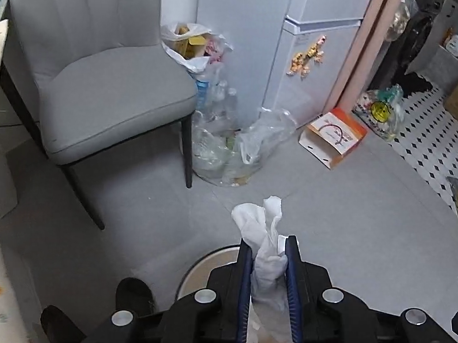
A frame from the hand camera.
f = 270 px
Does the orange-white box at (332, 136) need to be pushed right or left to be horizontally centred in the photo? -> Left
Is a finger opening of 10 cm too small for the orange-white box at (332, 136)? -> Yes
